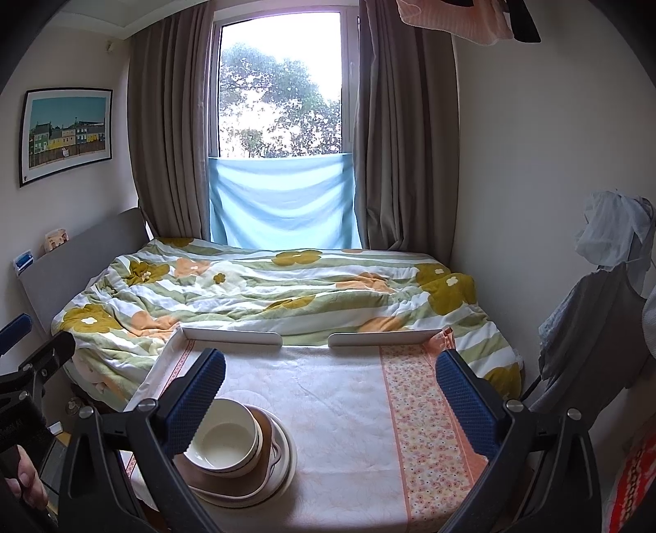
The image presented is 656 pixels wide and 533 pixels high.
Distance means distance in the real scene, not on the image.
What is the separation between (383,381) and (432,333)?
173 mm

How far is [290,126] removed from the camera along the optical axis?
1.499 meters

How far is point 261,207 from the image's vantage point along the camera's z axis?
1.639m

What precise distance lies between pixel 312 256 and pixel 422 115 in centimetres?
111.4

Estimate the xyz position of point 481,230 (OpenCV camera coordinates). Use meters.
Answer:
(0.844, -0.270, 1.201)

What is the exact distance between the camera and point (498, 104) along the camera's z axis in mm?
825

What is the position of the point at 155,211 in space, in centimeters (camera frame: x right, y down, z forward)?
(-125.8, -48.9, 147.0)

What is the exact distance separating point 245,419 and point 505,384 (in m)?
0.727

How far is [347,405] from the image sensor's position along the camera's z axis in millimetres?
409

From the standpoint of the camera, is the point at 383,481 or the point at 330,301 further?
the point at 330,301

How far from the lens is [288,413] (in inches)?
15.42

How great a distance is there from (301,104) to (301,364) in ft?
5.534

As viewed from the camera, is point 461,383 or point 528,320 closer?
point 461,383

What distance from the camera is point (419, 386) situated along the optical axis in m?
0.436

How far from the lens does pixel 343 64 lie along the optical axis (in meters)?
1.298

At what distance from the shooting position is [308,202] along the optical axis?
1658 mm

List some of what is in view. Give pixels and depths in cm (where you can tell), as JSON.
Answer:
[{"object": "floral orange cloth", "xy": [427, 431], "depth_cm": 34.6}, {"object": "chair", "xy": [595, 336]}]

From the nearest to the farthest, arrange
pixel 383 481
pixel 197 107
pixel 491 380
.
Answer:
1. pixel 383 481
2. pixel 491 380
3. pixel 197 107
